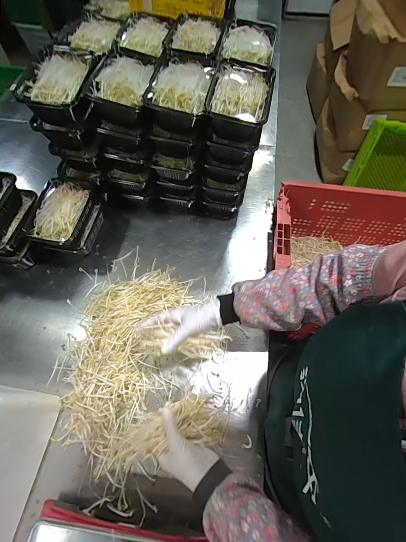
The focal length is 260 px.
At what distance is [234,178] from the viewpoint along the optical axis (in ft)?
2.11

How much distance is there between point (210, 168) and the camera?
1.960 feet

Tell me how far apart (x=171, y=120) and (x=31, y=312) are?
548mm

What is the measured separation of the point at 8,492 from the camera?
414 millimetres

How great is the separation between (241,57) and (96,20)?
0.38 m

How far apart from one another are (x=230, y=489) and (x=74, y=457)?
1.093ft

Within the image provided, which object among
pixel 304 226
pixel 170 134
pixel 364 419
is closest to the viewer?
pixel 364 419

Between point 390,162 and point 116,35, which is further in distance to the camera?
point 390,162

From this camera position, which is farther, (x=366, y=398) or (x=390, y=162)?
(x=390, y=162)

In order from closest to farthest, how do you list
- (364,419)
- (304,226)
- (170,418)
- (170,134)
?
(364,419)
(170,418)
(170,134)
(304,226)

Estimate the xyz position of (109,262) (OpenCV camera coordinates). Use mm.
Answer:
(-250, -22, 688)

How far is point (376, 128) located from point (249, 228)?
125.6cm

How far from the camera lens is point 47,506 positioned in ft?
1.38

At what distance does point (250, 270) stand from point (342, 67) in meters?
1.57

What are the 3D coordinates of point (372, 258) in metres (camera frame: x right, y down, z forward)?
(0.226, -0.016, 0.342)

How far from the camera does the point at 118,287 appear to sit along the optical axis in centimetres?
61.6

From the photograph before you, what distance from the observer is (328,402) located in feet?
0.88

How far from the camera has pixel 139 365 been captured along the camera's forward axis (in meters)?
0.56

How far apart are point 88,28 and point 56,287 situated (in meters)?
0.63

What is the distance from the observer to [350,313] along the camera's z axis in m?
0.30

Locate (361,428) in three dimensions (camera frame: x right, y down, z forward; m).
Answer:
(0.144, 0.144, 0.234)

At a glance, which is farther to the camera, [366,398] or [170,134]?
[170,134]

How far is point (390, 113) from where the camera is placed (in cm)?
139.3
